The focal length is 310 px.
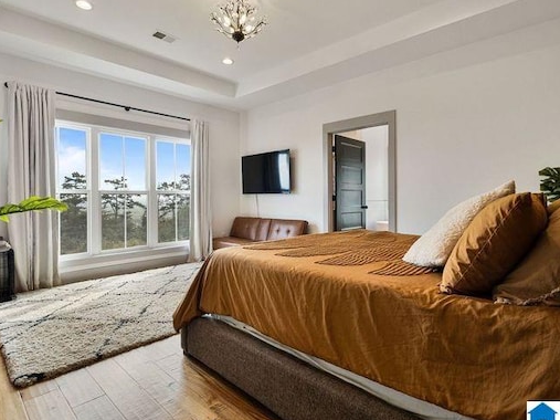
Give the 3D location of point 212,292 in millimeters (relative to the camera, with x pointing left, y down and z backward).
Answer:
(421, 513, -1969)

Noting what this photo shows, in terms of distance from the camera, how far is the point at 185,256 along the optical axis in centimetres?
518

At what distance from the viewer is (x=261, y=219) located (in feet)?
17.4

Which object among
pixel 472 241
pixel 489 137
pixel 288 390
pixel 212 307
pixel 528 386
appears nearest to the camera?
pixel 528 386

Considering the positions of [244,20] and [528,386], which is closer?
[528,386]

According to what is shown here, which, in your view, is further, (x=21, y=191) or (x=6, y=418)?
(x=21, y=191)

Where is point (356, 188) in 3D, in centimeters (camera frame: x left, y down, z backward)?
(-124, -35, -512)

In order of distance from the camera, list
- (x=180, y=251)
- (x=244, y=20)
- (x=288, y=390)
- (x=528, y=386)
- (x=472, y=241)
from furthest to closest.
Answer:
(x=180, y=251) → (x=244, y=20) → (x=288, y=390) → (x=472, y=241) → (x=528, y=386)

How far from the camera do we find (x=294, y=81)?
4240 millimetres

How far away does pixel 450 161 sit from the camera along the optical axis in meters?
3.41

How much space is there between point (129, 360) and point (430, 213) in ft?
10.5

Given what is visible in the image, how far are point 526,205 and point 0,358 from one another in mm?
3109

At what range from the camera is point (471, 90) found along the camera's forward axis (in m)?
3.25

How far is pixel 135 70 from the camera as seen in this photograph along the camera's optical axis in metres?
3.86

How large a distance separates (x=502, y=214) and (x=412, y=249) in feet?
1.82

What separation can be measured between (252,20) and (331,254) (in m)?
2.55

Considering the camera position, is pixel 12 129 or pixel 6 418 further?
pixel 12 129

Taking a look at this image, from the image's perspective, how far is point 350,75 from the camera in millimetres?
4062

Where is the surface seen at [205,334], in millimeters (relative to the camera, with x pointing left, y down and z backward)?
(459, 770, -1958)

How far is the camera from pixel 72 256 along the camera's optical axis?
4.09m

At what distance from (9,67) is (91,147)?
45.4 inches

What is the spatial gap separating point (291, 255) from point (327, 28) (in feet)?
8.91

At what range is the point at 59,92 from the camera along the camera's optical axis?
3.84 m
